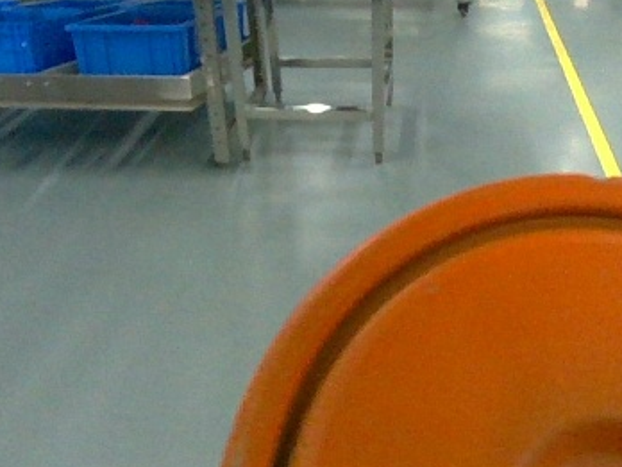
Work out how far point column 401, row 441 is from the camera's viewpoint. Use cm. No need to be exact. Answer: About 8cm.
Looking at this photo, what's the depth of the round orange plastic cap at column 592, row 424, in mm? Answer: About 77mm.
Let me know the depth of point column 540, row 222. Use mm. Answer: About 79mm.
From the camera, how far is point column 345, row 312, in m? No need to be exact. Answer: About 0.08m.
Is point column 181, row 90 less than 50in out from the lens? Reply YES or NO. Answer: NO.
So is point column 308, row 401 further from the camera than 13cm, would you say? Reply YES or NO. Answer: NO.
